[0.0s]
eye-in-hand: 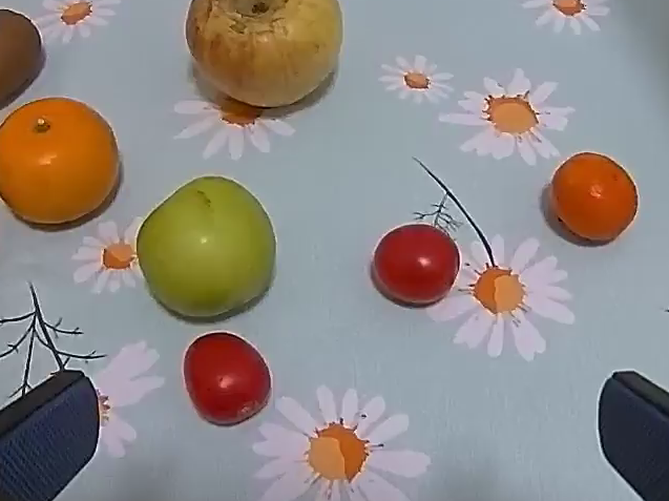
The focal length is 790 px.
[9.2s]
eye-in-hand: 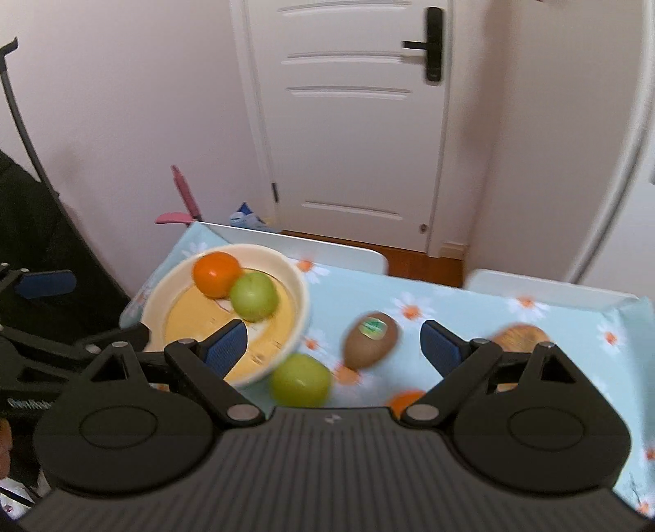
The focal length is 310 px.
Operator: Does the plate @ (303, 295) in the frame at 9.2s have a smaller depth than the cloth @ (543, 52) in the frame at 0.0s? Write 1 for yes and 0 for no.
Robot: 1
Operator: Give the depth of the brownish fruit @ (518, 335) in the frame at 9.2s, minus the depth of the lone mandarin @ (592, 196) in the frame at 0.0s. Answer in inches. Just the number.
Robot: -3.3
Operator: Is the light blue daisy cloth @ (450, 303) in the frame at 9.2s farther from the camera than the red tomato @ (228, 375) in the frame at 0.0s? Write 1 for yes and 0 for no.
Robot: 1
